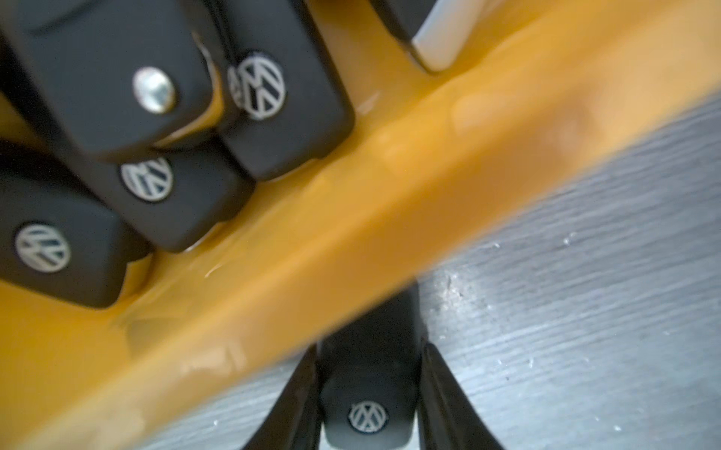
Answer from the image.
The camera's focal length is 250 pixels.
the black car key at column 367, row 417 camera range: 7.3 cm
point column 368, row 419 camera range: 7.3 cm
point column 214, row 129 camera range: 5.6 cm
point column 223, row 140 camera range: 6.0 cm
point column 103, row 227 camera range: 6.5 cm
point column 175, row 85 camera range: 4.8 cm
